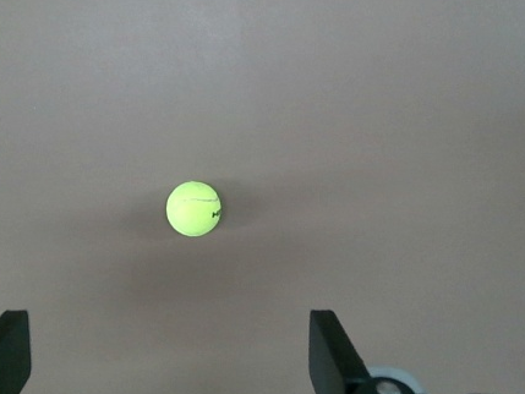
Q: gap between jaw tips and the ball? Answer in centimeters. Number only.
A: 38.9
